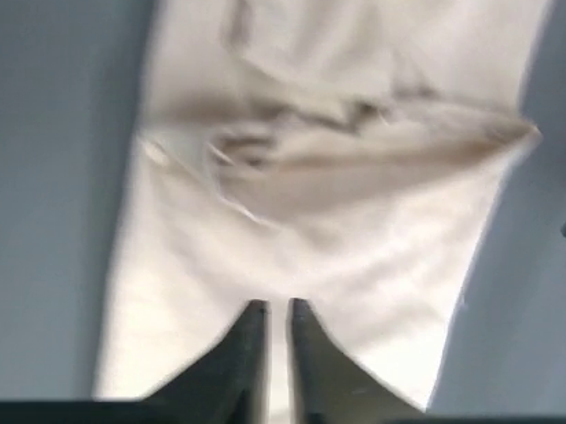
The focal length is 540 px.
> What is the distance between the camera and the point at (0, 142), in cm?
Roughly 19 centimetres.
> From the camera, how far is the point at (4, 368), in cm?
Roughly 22 centimetres.
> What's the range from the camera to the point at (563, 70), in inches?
Roughly 13 inches.
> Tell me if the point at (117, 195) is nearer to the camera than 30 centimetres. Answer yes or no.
Yes.
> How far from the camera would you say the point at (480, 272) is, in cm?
Roughly 36 centimetres.
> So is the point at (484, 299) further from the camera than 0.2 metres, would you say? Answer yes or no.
Yes.
